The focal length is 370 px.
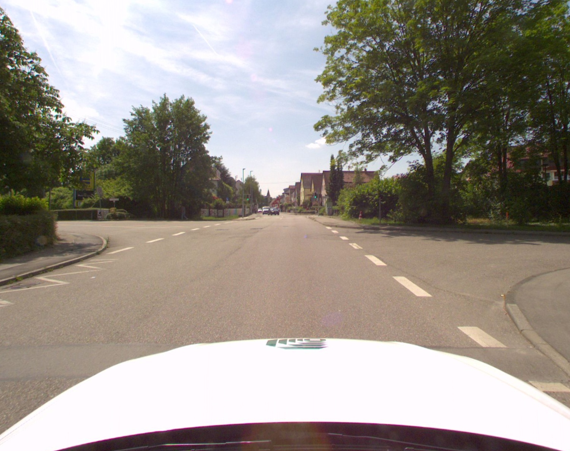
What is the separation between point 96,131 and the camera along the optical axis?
14176 millimetres

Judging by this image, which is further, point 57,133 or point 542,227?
point 542,227

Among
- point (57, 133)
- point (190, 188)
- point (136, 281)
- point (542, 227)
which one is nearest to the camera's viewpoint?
point (136, 281)

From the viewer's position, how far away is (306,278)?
24.5ft

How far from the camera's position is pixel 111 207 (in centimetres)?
4648

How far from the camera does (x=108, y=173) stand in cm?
6131

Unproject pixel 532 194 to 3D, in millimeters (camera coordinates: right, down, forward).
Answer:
(16002, -1980, 23252)

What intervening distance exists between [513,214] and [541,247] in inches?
426

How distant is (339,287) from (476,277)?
3.05 metres

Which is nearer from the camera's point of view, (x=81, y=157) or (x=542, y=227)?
(x=81, y=157)

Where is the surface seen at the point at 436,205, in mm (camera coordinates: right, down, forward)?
(8276, -1095, 19760)

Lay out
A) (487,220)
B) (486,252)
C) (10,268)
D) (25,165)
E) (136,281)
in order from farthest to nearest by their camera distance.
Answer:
(487,220) > (25,165) > (486,252) > (10,268) > (136,281)

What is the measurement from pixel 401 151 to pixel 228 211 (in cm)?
3963

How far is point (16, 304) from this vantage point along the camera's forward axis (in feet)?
19.6

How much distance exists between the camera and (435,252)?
1103cm

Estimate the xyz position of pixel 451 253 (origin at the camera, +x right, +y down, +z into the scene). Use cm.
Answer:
(482, 79, 1056)

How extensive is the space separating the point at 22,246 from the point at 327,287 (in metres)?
9.82

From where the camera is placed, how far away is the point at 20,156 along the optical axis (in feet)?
40.1

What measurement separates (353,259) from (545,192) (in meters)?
20.2

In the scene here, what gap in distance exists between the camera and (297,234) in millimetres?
17624

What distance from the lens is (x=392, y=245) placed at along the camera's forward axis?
12.7 metres

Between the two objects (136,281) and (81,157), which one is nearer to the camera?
(136,281)

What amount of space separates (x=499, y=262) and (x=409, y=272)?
102 inches
